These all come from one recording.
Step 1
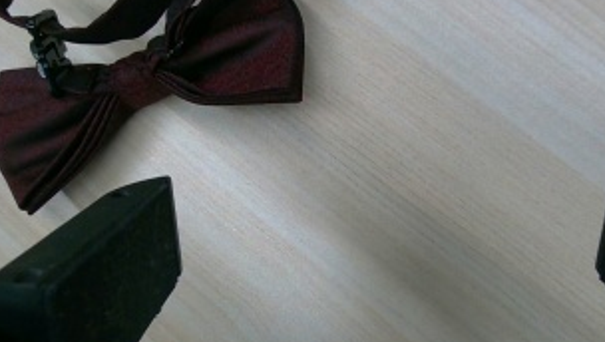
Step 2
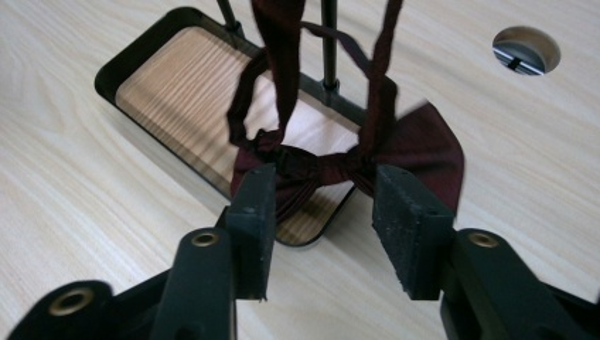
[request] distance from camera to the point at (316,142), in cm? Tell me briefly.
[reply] It's about 21.8 centimeters away.
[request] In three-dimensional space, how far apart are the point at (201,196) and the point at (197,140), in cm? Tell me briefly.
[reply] Somewhere around 4.0 centimeters.
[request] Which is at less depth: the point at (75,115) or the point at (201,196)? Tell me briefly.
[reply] The point at (201,196) is the nearer one.
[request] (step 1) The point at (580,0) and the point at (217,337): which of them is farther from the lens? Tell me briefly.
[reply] That's the point at (217,337).
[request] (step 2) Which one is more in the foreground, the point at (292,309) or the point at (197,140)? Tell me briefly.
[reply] Should be the point at (292,309).
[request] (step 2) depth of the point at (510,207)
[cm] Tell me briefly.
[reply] Estimated at 19.7 centimeters.
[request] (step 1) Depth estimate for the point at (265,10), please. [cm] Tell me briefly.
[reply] The camera is 15.1 centimeters from the point at (265,10).
